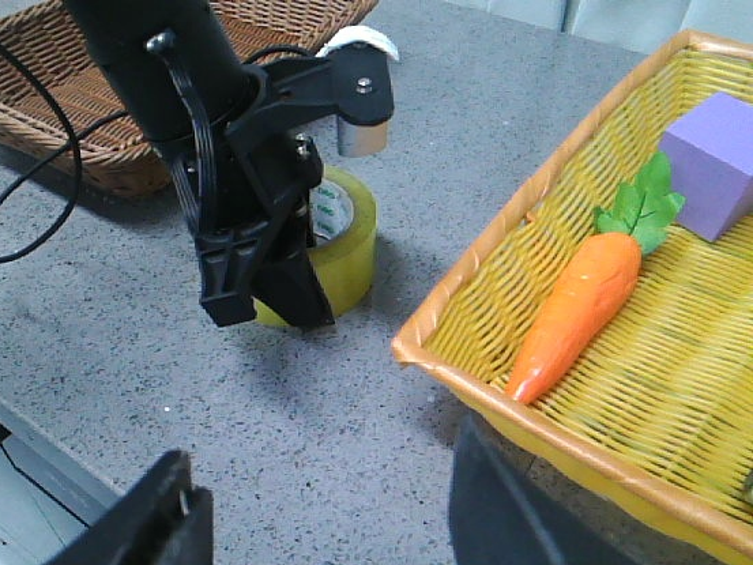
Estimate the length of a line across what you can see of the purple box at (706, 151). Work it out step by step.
True span ≈ 8.9 cm
Opposite edges: (706, 100), (706, 238)
Span in the image = 238 - 100 = 138 px
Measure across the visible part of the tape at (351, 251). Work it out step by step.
True span ≈ 9.5 cm
Opposite edges: (341, 315), (344, 172)
Span in the image = sqrt((344 - 341)^2 + (315 - 172)^2) = 143 px
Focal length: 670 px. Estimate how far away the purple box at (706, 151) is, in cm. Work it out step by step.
Distance from the camera = focal length * true span / span in the image = 670 * 8.9 / 138 = 43.2 cm
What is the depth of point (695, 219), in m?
0.440
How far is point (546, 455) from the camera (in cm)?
29.9
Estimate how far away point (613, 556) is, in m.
0.077
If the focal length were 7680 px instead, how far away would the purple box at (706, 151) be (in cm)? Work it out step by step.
Distance from the camera = focal length * true span / span in the image = 7680 * 8.9 / 138 = 495.3 cm
